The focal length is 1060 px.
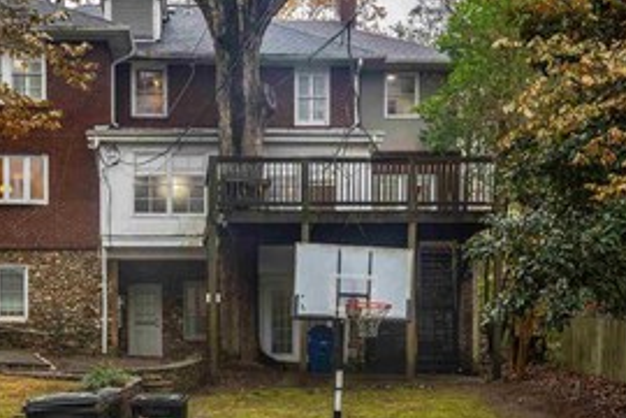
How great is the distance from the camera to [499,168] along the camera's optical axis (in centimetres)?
1654

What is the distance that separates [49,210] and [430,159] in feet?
29.0

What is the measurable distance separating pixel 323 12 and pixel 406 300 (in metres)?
22.5

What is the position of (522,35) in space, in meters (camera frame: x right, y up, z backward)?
(2.89, 2.41, -14.95)

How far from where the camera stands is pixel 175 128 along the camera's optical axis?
24.7m

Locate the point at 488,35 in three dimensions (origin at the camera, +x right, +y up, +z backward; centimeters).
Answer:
(364, 363, -2251)

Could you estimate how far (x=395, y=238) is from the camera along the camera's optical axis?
920 inches

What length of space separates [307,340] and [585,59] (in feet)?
60.2

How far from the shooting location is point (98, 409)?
9.11 meters

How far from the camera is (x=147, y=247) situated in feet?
79.7

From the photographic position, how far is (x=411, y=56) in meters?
27.1

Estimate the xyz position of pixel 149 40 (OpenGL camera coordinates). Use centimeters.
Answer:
(-395, 407, -2532)

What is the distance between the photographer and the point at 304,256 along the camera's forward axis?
60.5 ft

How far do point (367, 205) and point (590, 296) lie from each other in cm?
810

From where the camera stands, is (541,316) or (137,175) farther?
(137,175)

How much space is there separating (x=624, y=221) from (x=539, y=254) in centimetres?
139

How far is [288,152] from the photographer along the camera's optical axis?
82.4 feet

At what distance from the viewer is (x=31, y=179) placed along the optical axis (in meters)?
24.3

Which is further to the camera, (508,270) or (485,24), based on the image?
(485,24)

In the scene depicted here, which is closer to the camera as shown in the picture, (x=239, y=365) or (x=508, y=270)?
(x=508, y=270)

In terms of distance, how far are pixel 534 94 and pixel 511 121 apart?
10687 mm
